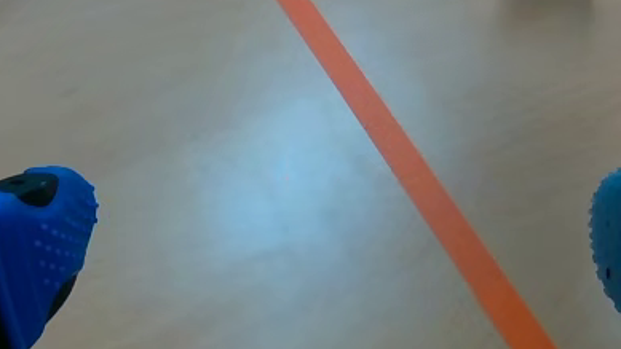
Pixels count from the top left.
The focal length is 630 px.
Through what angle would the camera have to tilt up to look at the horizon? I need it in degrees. 60 deg
